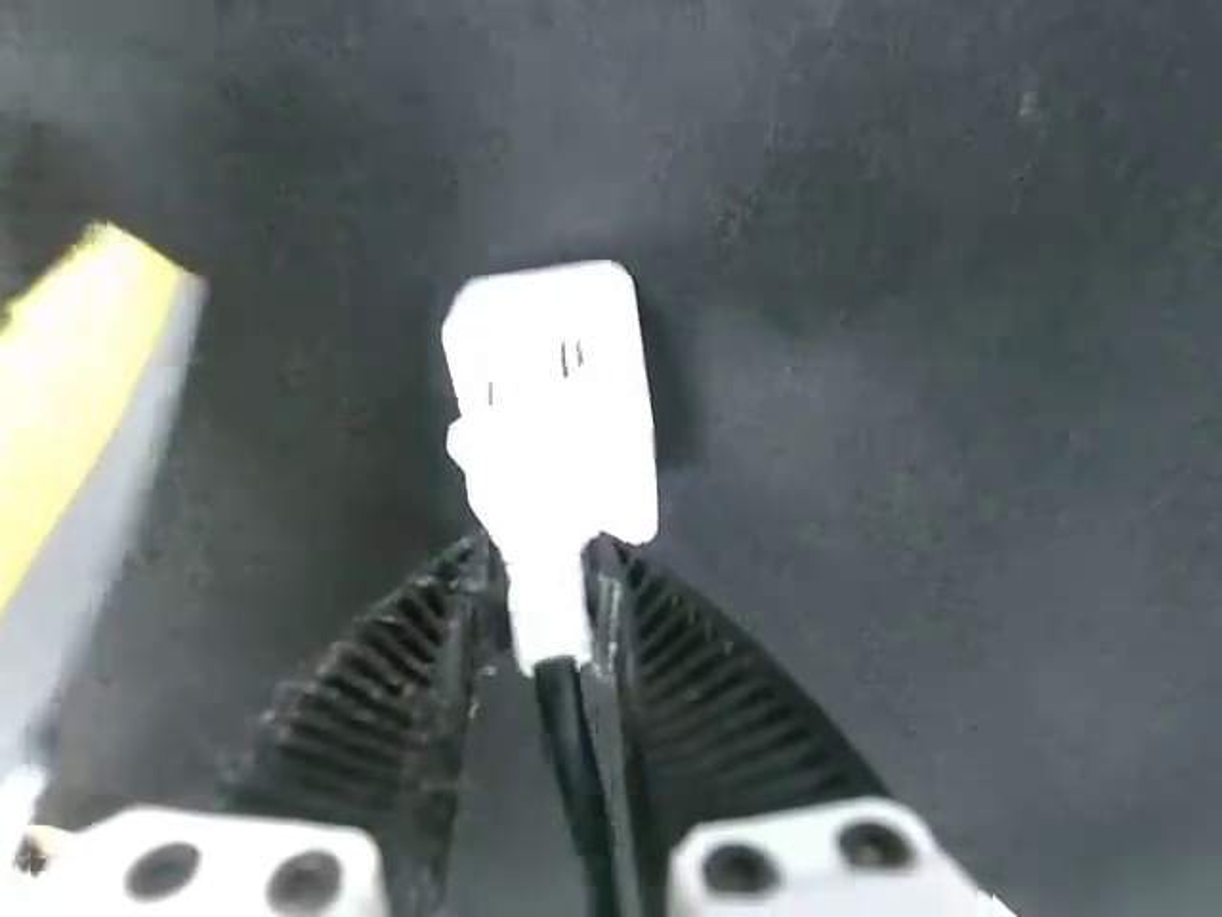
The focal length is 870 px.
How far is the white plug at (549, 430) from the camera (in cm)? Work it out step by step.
Actual size: about 6.3 cm
Endpoints: (528, 272), (582, 662)
Size in pixels = sqrt((582 - 528)^2 + (662 - 272)^2) = 394 px
Distance from the camera = focal length * actual size / size in pixels = 870 * 6.3 / 394 = 13.9 cm
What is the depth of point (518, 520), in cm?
12.9
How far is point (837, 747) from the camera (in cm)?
8.9
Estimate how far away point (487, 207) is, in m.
0.14
